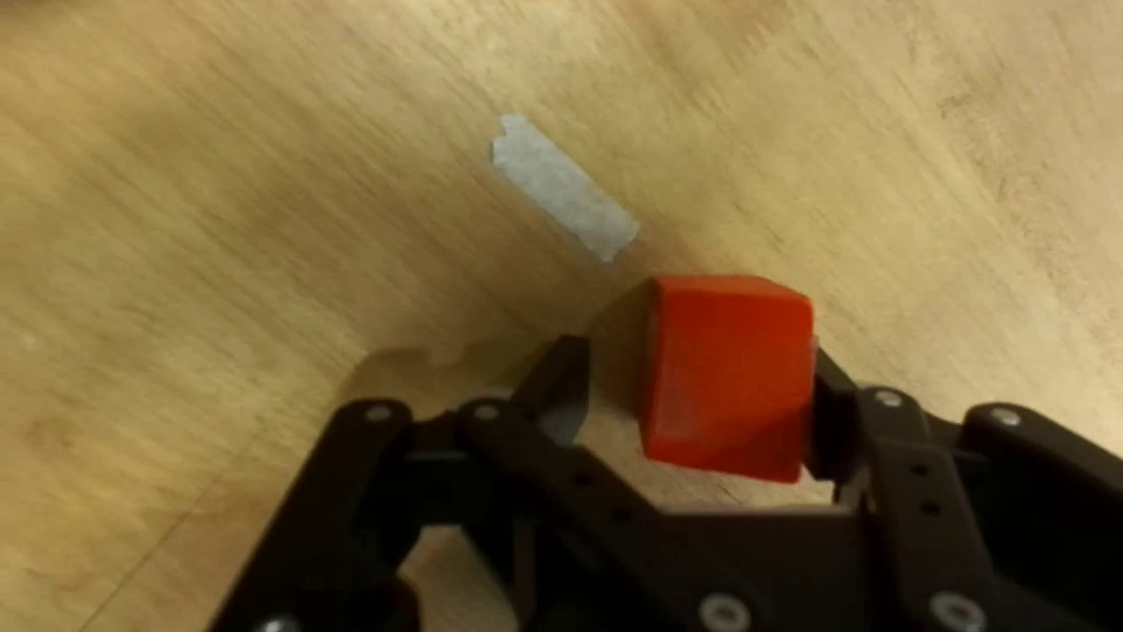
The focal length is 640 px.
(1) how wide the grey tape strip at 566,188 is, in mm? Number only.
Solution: 14
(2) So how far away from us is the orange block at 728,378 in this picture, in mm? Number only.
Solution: 140
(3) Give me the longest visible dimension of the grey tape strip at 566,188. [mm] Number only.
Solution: 40
